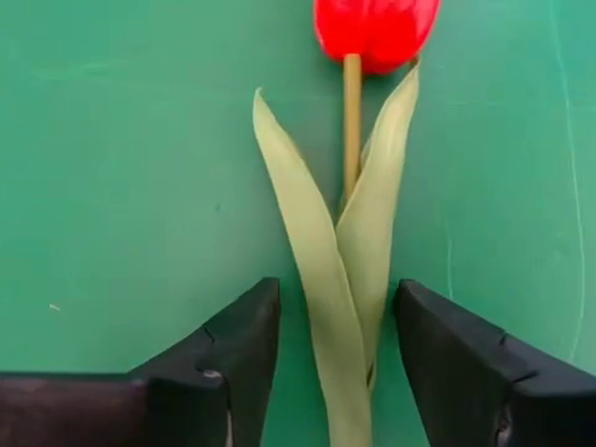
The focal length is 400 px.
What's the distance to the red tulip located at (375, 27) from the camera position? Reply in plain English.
Around 99 millimeters.
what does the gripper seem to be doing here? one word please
grasping
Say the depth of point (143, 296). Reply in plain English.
About 107 millimeters from the camera.
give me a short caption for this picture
gripper around an artificial flower's stem
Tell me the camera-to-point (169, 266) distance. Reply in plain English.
108 millimeters or so.
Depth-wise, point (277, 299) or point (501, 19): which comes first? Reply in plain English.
Point (277, 299) is closer to the camera.
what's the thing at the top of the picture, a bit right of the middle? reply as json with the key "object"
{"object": "red tulip head"}
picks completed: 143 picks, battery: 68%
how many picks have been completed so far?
143 picks
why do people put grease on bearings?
it cuts down friction and wear so the parts turn smoothly.
